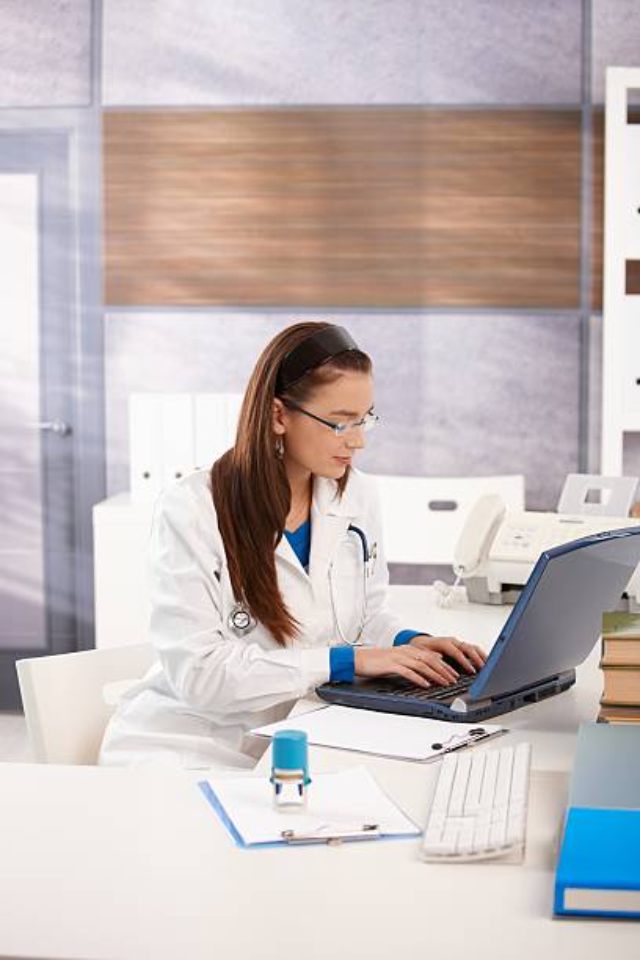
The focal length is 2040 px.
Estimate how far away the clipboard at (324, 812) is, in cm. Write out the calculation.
Opposite edges: (199, 785), (419, 834)
Actual size across the view ≈ 29.1 cm
Size in pixels = √((419 - 199)² + (834 - 785)²) = 225 px
Depth = focal length × actual size / size in pixels = 2040 × 29.1 / 225 = 263.8 cm
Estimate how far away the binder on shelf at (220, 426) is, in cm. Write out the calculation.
Opposite edges: (211, 393), (210, 466)
Actual size across the view ≈ 19.3 cm
Size in pixels = √((211 - 210)² + (466 - 393)²) = 73 px
Depth = focal length × actual size / size in pixels = 2040 × 19.3 / 73 = 539.3 cm
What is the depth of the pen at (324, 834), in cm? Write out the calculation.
Opposite edges: (281, 837), (380, 832)
Actual size across the view ≈ 12.4 cm
Size in pixels = √((380 - 281)² + (837 - 832)²) = 99 px
Depth = focal length × actual size / size in pixels = 2040 × 12.4 / 99 = 255.5 cm
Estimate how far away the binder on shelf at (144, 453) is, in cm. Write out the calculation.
Opposite edges: (146, 394), (146, 499)
Actual size across the view ≈ 28.2 cm
Size in pixels = 499 - 394 = 105 px
Depth = focal length × actual size / size in pixels = 2040 × 28.2 / 105 = 547.9 cm
